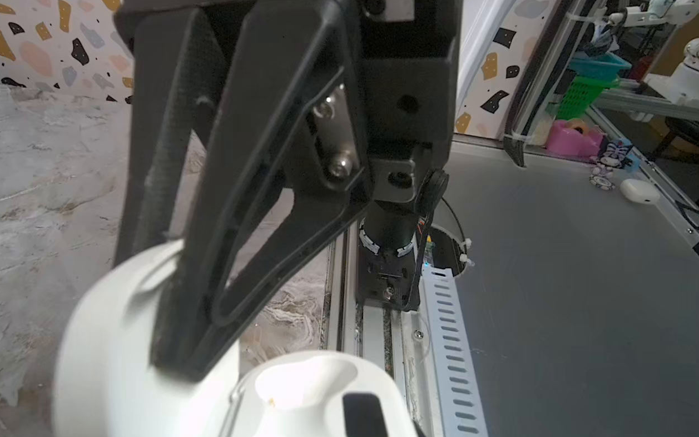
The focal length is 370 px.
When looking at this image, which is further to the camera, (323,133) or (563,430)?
(563,430)

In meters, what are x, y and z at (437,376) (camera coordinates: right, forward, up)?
(0.084, 0.366, -0.143)

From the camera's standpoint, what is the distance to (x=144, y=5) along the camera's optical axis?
0.100 metres

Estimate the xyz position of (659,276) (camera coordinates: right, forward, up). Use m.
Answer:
(0.414, 0.543, -0.074)

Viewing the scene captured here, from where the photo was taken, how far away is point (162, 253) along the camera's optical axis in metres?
0.073

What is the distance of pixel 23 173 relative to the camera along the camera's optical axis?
468mm

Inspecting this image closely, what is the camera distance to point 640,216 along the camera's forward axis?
649mm

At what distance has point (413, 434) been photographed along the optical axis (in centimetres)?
7.2

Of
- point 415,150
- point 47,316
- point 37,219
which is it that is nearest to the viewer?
point 415,150

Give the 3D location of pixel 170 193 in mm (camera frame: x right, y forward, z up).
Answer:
(-43, 86, 5)

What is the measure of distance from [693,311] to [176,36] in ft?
2.110

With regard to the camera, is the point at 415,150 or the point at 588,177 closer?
the point at 415,150

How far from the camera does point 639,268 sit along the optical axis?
1.795ft

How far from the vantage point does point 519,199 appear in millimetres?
626

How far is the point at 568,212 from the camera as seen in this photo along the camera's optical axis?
0.621m

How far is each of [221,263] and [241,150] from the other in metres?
0.023

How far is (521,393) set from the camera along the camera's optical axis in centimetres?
37.2

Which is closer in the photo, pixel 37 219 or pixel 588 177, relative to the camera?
pixel 37 219

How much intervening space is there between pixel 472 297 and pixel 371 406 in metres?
0.402

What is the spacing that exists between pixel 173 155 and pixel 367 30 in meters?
0.059

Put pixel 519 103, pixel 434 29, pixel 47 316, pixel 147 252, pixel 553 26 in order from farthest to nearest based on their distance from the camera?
pixel 519 103, pixel 553 26, pixel 47 316, pixel 434 29, pixel 147 252

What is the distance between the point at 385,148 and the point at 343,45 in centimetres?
4.1

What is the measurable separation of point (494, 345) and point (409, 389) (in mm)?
115
